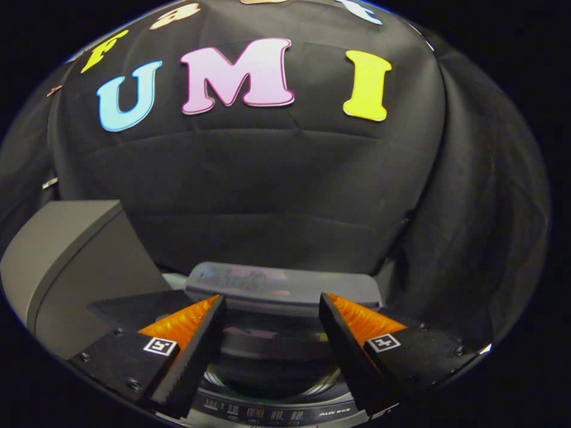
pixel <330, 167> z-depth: 51.7 centimeters.
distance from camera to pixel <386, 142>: 46.2 centimeters.
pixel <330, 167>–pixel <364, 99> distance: 24.7 centimeters.
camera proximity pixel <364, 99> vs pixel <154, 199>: Pixel <364, 99>.
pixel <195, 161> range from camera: 50.8 centimeters.
